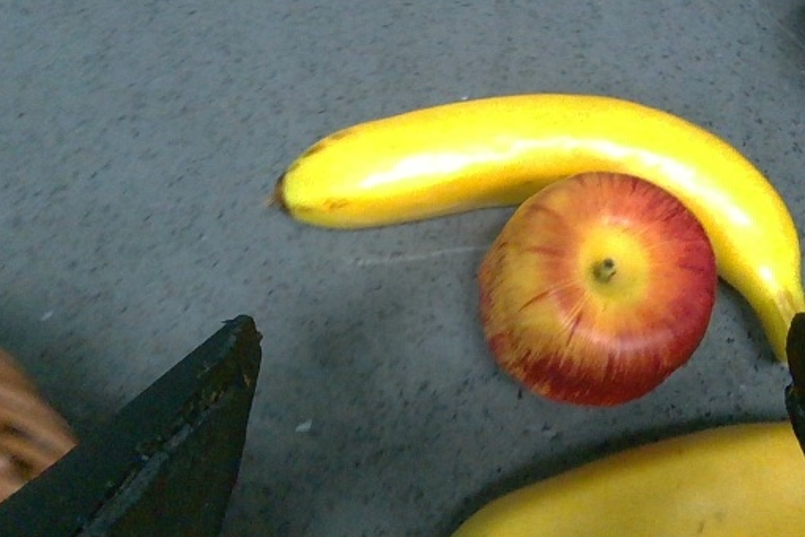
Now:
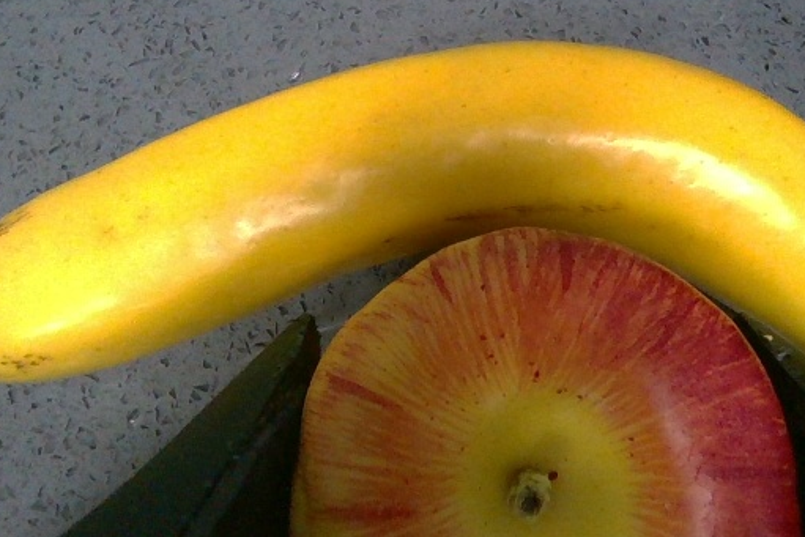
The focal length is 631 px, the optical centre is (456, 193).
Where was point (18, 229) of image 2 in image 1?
[347, 138]
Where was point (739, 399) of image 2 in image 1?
[697, 244]
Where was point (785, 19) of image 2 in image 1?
[759, 120]
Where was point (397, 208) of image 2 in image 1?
[538, 164]
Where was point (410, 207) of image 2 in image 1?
[544, 165]
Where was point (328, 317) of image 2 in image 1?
[472, 230]
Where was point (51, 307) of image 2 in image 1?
[357, 179]
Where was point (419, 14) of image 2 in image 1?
[544, 78]
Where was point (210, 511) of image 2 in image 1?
on the gripper
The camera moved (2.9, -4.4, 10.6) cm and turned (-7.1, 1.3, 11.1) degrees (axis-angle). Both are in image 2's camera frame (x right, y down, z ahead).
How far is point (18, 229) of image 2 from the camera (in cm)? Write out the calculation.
Match in image 1: (347, 138)
Lens distortion: small
Without the rotation = (347, 138) rotated by (7.1, -1.3, -11.1) degrees = (314, 82)
Disparity in x = 314 - 18 = 296 px
Pixels from centre = 314 - 456 = -142 px
Depth = (focal length × move right - pixels from centre × move ahead) / disparity = (631 × 2.9 - (-142) × 10.6) / 296 = (1829.9 - (-1505.2)) / 296 = 3335.1 / 296 = 11.3 cm
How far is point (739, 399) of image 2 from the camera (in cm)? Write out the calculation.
Match in image 1: (697, 244)
Lens distortion: small
Without the rotation = (697, 244) rotated by (7.1, -1.3, -11.1) degrees = (679, 120)
Disparity in y = 120 - 399 = -279 px
Pixels from centre = 120 - 193 = -73 px
Depth = (focal length × move down - pixels from centre × move ahead) / disparity = (631 × (-4.4) - (-73) × 10.6) / (-279) = (-2776.4 - (-773.8)) / (-279) = -2002.6 / (-279) = 7.2 cm
